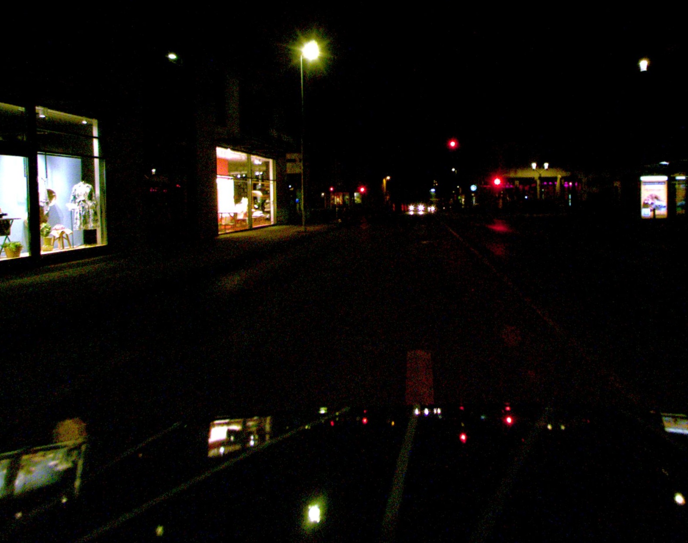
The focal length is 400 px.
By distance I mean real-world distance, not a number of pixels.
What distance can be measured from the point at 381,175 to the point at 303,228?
1720 inches

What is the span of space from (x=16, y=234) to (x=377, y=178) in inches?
1970

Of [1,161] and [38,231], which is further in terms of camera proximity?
[38,231]

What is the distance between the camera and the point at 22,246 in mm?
10550

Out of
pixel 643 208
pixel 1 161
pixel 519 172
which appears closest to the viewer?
pixel 1 161

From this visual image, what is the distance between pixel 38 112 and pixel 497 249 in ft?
38.8

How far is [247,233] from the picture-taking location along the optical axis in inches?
741

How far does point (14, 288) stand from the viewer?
8550mm

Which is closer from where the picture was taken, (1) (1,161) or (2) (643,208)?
(1) (1,161)

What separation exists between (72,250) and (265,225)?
10750 mm

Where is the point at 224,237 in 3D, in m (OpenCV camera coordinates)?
(-4.56, -1.47, 17.04)

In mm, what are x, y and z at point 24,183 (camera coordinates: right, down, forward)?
(-6437, -1934, 9435)

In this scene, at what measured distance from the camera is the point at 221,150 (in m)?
17.7

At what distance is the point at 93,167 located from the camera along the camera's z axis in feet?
40.7

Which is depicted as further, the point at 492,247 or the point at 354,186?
the point at 354,186

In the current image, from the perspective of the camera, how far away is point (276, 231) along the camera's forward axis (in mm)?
19470

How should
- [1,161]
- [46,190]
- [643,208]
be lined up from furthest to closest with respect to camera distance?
1. [643,208]
2. [46,190]
3. [1,161]

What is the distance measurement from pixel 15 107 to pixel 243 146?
8.34 metres

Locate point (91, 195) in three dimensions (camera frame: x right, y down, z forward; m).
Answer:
(-6.33, -2.09, 11.51)

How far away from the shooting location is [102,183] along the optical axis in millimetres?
11274

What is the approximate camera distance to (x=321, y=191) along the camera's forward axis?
53707 mm

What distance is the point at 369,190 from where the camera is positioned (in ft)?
170

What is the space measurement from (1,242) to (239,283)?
486cm
